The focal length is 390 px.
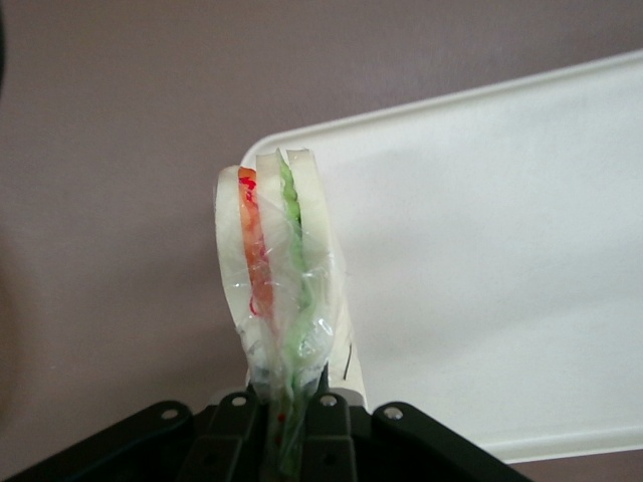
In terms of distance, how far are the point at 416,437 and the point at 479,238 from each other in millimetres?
194

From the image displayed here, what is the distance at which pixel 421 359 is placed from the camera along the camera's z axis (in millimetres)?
285

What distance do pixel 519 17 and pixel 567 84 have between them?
0.051 meters

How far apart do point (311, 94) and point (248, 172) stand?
0.132m

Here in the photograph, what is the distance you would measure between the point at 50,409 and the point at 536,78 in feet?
1.460

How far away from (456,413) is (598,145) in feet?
0.687

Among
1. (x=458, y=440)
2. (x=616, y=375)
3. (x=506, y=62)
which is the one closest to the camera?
(x=458, y=440)

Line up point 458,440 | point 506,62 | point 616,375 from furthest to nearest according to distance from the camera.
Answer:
point 616,375, point 506,62, point 458,440

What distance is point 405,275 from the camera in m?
0.274

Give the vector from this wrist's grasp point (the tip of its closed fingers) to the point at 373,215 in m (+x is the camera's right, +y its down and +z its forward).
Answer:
(0.046, -0.074, 0.105)

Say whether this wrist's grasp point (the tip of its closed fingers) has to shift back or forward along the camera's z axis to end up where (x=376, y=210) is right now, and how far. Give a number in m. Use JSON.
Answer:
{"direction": "forward", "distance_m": 0.104}

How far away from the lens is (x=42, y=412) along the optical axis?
32.7 cm

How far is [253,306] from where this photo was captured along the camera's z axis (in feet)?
0.429

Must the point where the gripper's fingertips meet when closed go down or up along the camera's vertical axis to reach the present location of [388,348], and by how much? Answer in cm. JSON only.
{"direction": "down", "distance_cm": 2.3}

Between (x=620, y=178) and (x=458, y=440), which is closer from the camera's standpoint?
(x=458, y=440)

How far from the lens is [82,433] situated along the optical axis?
1.076 feet

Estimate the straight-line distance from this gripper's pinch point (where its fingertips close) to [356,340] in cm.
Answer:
12.9

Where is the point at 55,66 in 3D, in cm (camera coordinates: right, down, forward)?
(-18.8, -12.6, 27.2)

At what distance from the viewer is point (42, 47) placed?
0.270m

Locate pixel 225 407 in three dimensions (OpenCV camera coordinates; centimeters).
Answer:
(-2.9, 4.7, 11.4)

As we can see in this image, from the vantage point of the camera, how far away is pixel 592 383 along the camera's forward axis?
27.8 cm

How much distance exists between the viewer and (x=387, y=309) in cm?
28.0

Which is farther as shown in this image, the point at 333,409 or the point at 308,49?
the point at 308,49

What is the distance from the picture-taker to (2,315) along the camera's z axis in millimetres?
314

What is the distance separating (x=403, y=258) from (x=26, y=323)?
0.303m

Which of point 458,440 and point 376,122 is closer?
point 458,440

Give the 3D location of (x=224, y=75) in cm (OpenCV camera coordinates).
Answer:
(-6.7, -11.5, 26.2)
